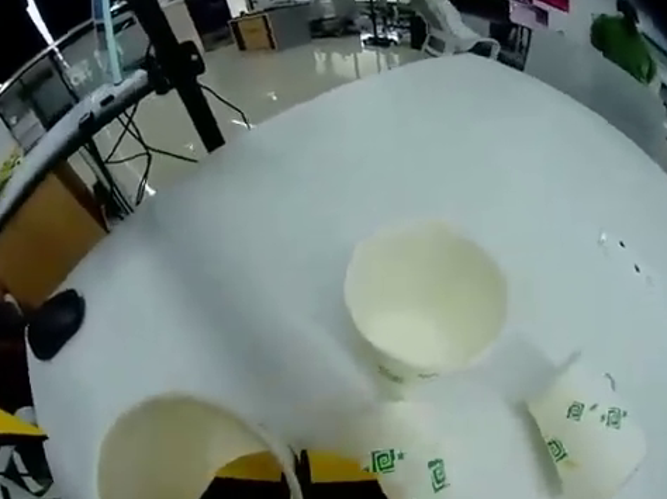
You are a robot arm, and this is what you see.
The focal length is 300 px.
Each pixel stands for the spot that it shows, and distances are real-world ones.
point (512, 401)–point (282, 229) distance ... 9 inches
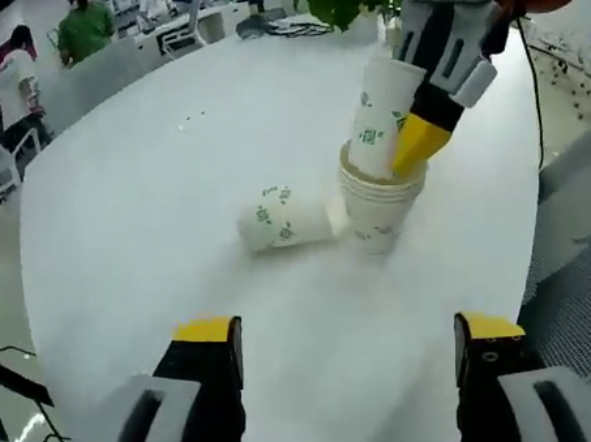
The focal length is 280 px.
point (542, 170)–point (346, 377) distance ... 16 inches
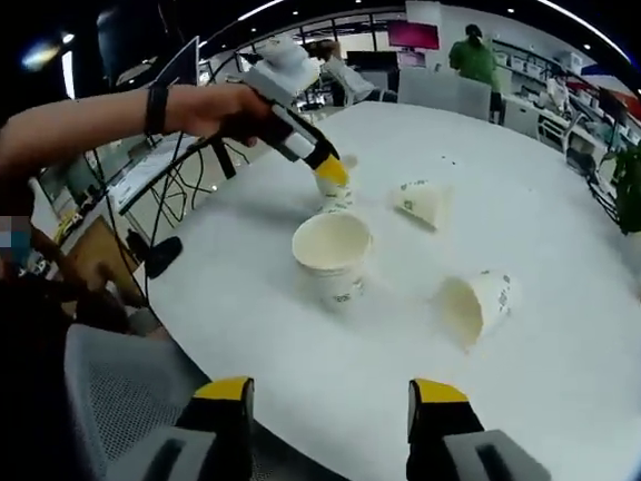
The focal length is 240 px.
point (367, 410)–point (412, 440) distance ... 6 inches
